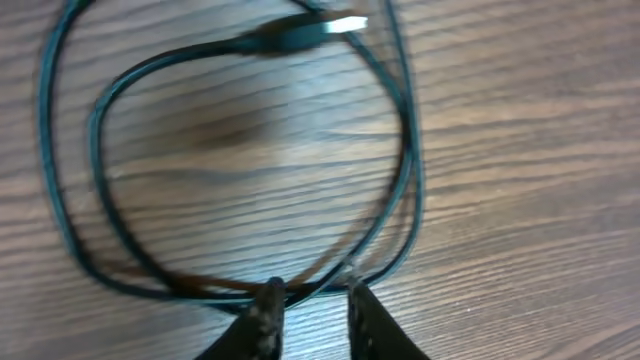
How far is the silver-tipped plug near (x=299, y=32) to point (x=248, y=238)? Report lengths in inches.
3.7
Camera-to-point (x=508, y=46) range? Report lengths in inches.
6.2
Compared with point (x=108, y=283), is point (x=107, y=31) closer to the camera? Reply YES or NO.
YES
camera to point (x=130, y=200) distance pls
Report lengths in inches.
5.4
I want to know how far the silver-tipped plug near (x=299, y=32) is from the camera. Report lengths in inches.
5.4
